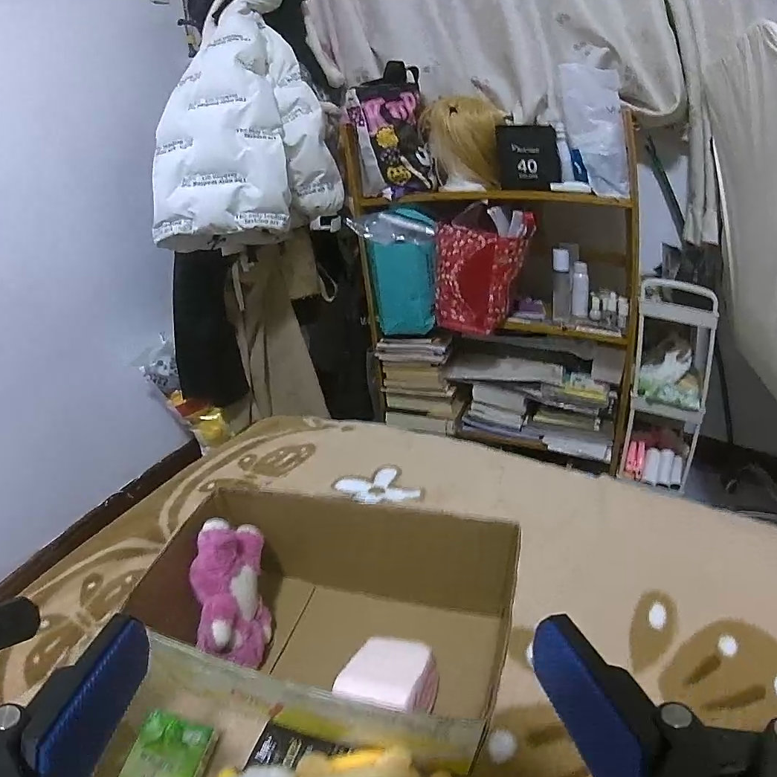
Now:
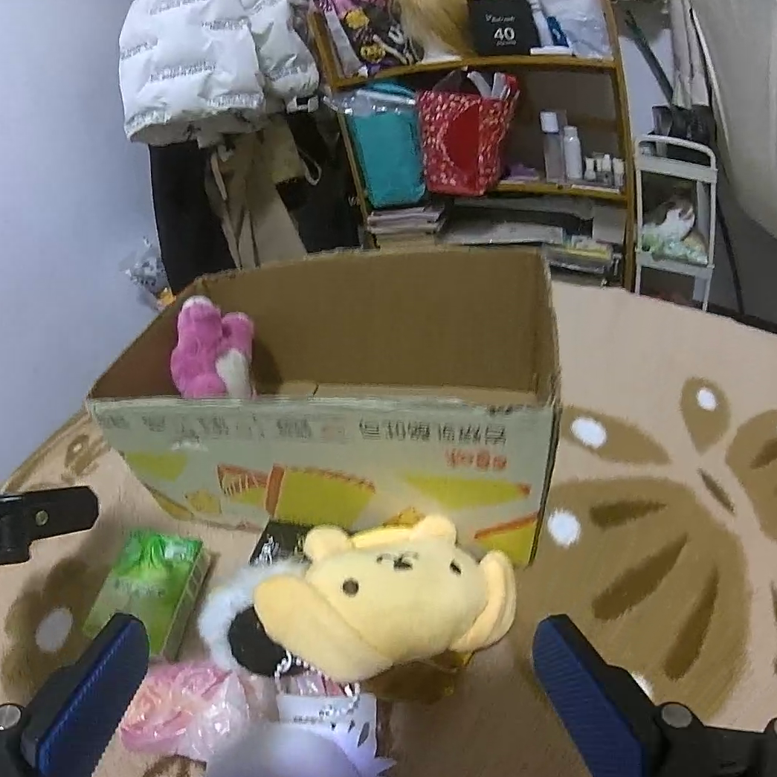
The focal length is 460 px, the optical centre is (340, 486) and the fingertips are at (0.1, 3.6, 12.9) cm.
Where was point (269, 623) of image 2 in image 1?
out of view
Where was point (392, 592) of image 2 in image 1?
out of view
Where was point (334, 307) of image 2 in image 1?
[336, 535]
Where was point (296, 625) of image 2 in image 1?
out of view
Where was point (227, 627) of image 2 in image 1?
out of view
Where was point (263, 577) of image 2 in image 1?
out of view
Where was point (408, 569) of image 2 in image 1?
out of view
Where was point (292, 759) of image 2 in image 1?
out of view
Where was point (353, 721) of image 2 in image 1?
out of view
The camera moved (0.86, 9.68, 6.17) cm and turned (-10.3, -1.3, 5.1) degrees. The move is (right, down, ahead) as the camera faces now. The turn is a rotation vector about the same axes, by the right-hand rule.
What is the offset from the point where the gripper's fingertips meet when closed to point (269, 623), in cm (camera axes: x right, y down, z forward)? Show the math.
Match in image 1: out of view, so can't triangulate
Depth ≈ 17.1 cm
Right of the camera ≈ -2.8 cm
Down from the camera ≈ 5.3 cm
From the fingertips = (right, down, depth) - fingertips = (-2.8, 5.3, 17.1) - (0.1, 3.6, 12.9) = (-2.9, 1.7, 4.2) cm
Between the fingers? no
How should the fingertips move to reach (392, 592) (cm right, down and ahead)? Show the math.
Match in image 1: out of view, so can't triangulate
Depth ≈ 17.4 cm
Right of the camera = (x - centre x) * depth / focal length = (392 - 340) * 17.4 / 460 = 2.0 cm
Down from the camera = (y - centre y) * depth / focal length = (592 - 486) * 17.4 / 460 = 4.0 cm
From the fingertips = (right, down, depth) - fingertips = (2.0, 4.0, 17.4) - (0.1, 3.6, 12.9) = (1.9, 0.4, 4.5) cm
Between the fingers? no
